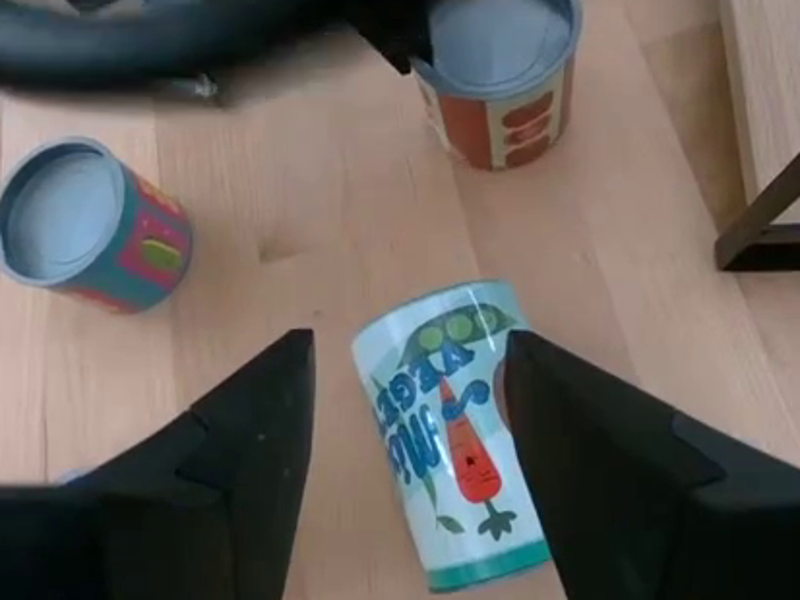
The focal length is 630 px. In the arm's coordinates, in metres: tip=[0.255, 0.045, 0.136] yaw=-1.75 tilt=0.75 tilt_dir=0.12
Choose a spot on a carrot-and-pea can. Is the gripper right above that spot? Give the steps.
Carrot-and-pea can: pixel (448, 434)
Going straight down, the gripper lands at: (469, 418)
Error right in the picture ≈ -0.006 m
Error up in the picture ≈ -0.005 m
Picture right, in the arm's axes = (cos(yaw), sin(yaw)) = (cos(-1.75), sin(-1.75)) = (-0.178, -0.984)
Picture up, in the arm's axes = (-sin(yaw), cos(yaw)) = (0.984, -0.178)
Move = error right × picture right + error up × picture up = -0.006 × (-0.178, -0.984) + (-0.005) × (0.984, -0.178) = (-0.004, 0.007) m
New position = tip + move = (0.255, 0.045) + (-0.004, 0.007) = (0.251, 0.052) m
Length of the move = √((-0.004)² + 0.007²) = 0.008 m
Lined up (within 0.02 m)? 0.008 < 0.02, so yes
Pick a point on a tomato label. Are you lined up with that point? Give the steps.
Tomato label: pixel (496, 95)
Going straight down, the gripper lands at: (469, 418)
Error right in the picture ≈ 0.016 m
Error up in the picture ≈ 0.108 m
Picture right, in the arm's axes = (cos(yaw), sin(yaw)) = (cos(-1.75), sin(-1.75)) = (-0.178, -0.984)
Picture up, in the arm's axes = (-sin(yaw), cos(yaw)) = (0.984, -0.178)
Move = error right × picture right + error up × picture up = 0.016 × (-0.178, -0.984) + 0.108 × (0.984, -0.178) = (0.103, -0.035) m
New position = tip + move = (0.255, 0.045) + (0.103, -0.035) = (0.358, 0.010) m
Length of the move = √(0.103² + (-0.035)²) = 0.109 m
Lined up (within 0.02 m)? 0.109 ≥ 0.02, so no
